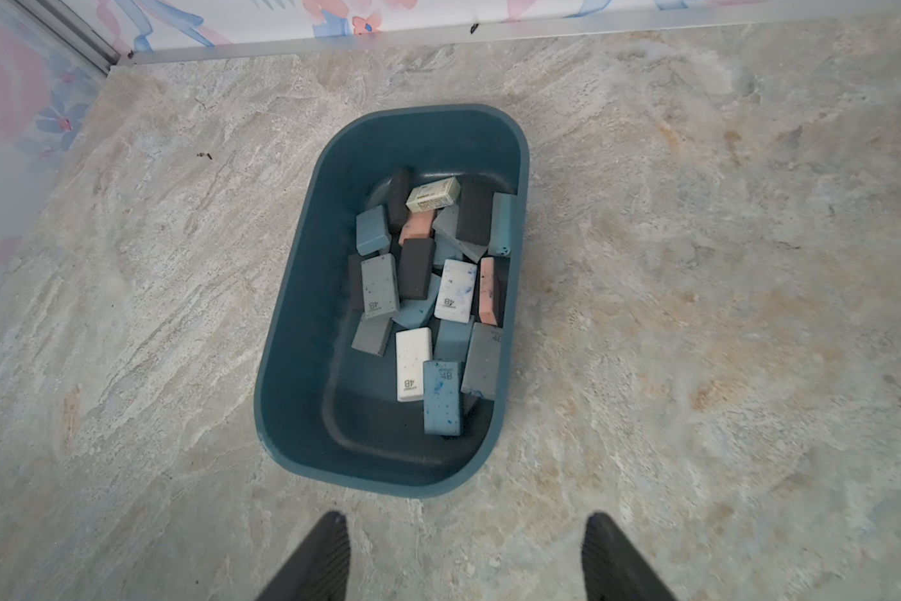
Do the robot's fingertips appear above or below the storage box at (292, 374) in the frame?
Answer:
Below.
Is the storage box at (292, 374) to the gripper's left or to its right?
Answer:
Left.
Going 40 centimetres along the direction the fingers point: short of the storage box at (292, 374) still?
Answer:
Nope.
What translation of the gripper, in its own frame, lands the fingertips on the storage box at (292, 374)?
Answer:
Left: 12.4 centimetres, then down: 9.6 centimetres, then forward: 18.4 centimetres.
